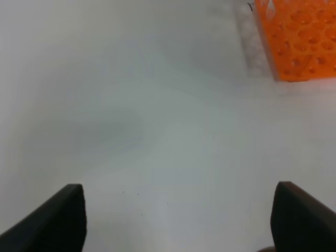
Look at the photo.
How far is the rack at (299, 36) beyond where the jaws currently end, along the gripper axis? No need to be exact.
33 centimetres

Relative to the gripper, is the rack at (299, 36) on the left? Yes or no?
No

